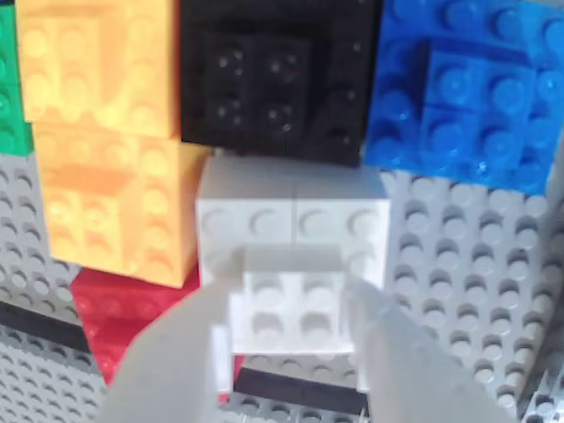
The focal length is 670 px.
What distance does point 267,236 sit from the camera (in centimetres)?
11.2

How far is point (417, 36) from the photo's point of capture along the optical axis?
10.0cm

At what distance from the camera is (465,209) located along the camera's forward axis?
133mm

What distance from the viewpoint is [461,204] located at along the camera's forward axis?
0.132 metres

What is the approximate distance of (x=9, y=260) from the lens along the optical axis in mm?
179

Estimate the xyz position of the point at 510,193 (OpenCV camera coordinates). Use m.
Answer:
(0.047, -0.003, 0.128)

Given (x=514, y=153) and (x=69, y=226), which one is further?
(x=69, y=226)

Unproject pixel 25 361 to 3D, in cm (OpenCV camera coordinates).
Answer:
(-8.6, 5.2, 20.4)

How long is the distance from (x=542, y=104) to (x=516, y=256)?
0.147 feet

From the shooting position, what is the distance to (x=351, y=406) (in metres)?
0.161

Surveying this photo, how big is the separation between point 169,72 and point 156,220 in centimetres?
3.1

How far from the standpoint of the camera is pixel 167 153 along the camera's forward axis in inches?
4.82

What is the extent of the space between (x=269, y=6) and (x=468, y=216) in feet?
0.200

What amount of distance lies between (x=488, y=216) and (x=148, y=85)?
7.3cm

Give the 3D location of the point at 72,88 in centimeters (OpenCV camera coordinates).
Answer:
(-3.6, -2.1, 10.9)

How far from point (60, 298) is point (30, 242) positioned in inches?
0.76

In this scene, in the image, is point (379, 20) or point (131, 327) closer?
point (379, 20)

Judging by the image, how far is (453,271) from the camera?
14.1 cm

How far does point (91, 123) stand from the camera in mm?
122

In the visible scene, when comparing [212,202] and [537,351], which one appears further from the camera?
[537,351]
